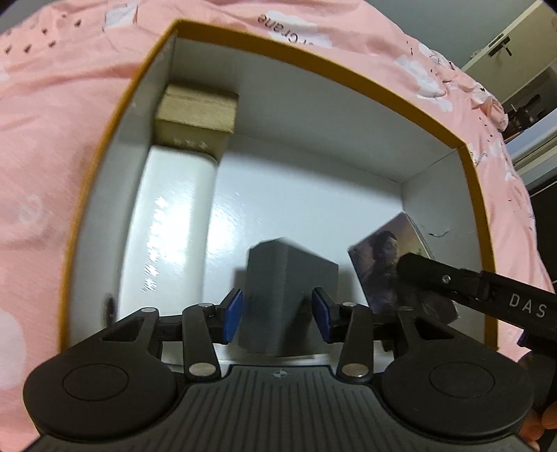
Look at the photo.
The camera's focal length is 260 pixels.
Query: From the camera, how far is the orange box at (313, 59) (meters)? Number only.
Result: 0.158
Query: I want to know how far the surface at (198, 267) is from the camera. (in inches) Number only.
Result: 6.9
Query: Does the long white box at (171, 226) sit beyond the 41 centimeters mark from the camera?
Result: no
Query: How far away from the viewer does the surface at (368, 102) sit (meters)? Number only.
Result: 0.193
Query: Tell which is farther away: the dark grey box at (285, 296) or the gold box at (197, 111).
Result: gold box
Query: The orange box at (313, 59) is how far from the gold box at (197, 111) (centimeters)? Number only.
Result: 9.4
